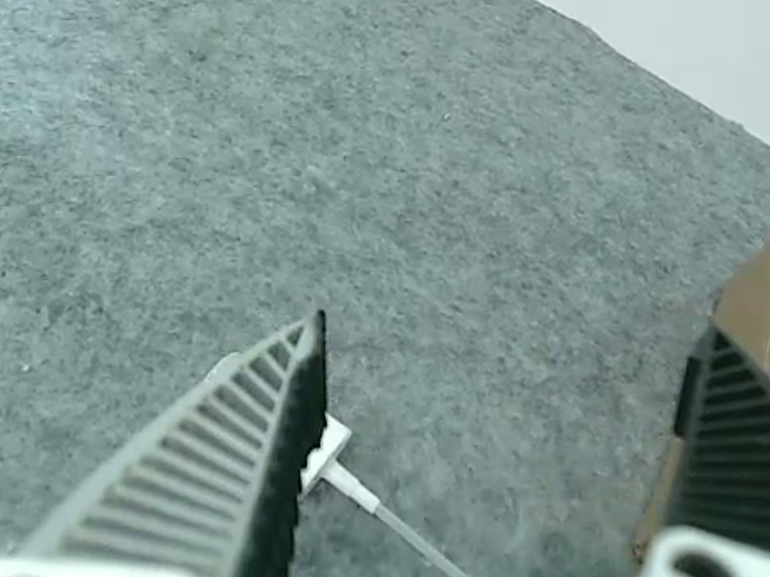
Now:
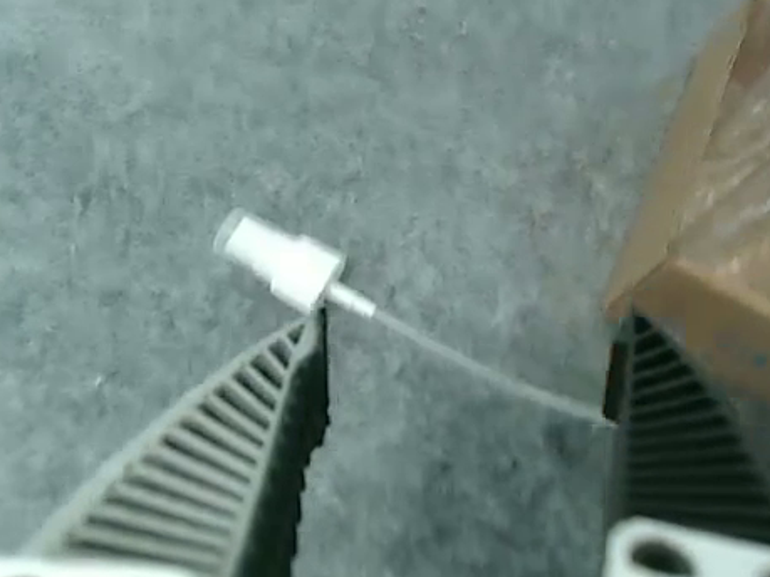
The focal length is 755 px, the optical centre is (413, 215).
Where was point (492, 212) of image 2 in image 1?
[515, 409]
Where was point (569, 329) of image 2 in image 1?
[595, 566]
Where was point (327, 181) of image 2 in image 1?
[338, 342]
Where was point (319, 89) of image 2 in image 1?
[342, 242]
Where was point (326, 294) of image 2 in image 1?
[323, 474]
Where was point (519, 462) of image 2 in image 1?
out of view
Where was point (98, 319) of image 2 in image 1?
[34, 463]
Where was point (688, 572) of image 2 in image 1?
on the gripper
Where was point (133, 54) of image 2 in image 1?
[148, 168]
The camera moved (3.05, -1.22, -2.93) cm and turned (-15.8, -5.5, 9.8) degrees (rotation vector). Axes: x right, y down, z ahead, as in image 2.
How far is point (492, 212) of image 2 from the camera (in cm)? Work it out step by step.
Match in image 1: (515, 409)
Lens distortion: small
Without the rotation = (515, 409) rotated by (15.8, 5.5, -9.8) degrees = (600, 173)
Disparity in x = 600 − 492 = 108 px
Pixels from centre = 600 − 413 = 187 px
Depth = (focal length × move right − pixels from centre × move ahead) ÷ disparity = (755 × 3.05 − 187 × (-2.93)) ÷ 108 = (2302.75 − (-547.91)) ÷ 108 = 2850.66 ÷ 108 = 26.4 cm
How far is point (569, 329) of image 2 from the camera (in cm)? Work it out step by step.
Match in image 1: (595, 566)
Lens distortion: small
Without the rotation = (595, 566) rotated by (15.8, 5.5, -9.8) degrees = (694, 305)
Disparity in x = 694 − 569 = 125 px
Pixels from centre = 694 − 413 = 281 px
Depth = (focal length × move right − pixels from centre × move ahead) ÷ disparity = (755 × 3.05 − 281 × (-2.93)) ÷ 125 = (2302.75 − (-823.33)) ÷ 125 = 3126.08 ÷ 125 = 25.0 cm
